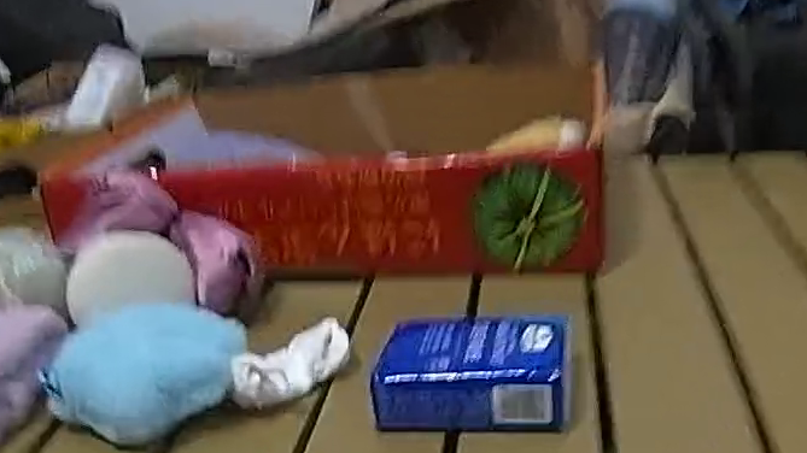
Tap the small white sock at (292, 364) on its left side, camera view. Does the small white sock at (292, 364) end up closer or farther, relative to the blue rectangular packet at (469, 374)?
closer
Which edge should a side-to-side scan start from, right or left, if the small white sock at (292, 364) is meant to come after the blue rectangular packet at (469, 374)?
right
